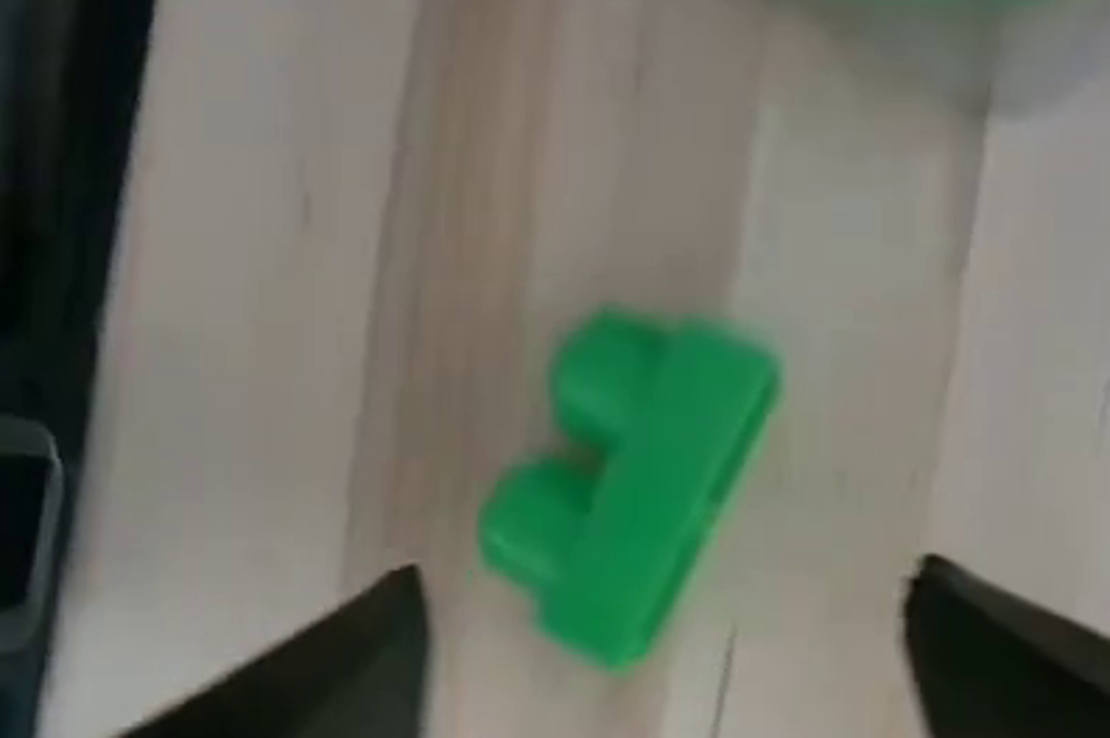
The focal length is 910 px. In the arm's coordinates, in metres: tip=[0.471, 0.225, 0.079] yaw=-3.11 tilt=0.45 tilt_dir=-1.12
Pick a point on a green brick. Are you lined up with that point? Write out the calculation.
Green brick: at (627, 485)
Spot straight below the gripper: (728, 572)
Error right in the picture: about -0.017 m
Error up in the picture: about 0.018 m
Picture right, in the arm's axes = (cos(yaw), sin(yaw)) = (cos(-3.11), sin(-3.11)) = (-1.000, -0.032)
Picture up, in the arm's axes = (-sin(yaw), cos(yaw)) = (0.032, -1.000)
Move = error right * picture right + error up * picture up = -0.017 * (-1.000, -0.032) + 0.018 * (0.032, -1.000) = (0.018, -0.017) m
Goal = tip + move = (0.471, 0.225) + (0.018, -0.017) = (0.489, 0.208) m
Distance to move = sqrt(0.018^2 + (-0.017)^2) = 0.025 m
Lined up (within 0.02 m)? 0.025 >= 0.02, so no
